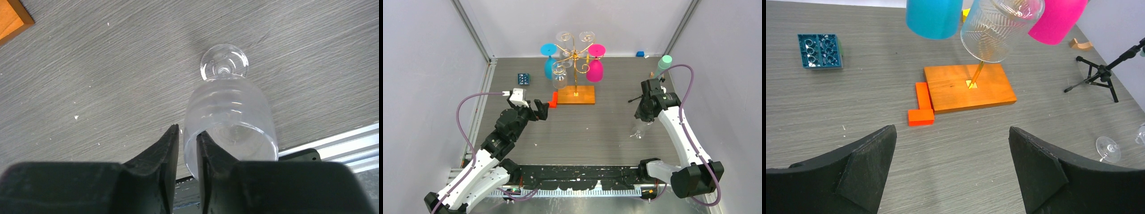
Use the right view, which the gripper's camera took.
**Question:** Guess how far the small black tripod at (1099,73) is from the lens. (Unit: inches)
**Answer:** 22.1 in.

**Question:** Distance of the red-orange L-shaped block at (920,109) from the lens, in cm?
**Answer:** 39.5 cm.

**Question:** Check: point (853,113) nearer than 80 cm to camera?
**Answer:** Yep.

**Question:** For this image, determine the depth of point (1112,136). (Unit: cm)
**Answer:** 52.7 cm.

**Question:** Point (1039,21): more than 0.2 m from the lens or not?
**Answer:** Yep.

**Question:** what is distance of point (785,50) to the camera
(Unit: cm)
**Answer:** 41.4 cm.

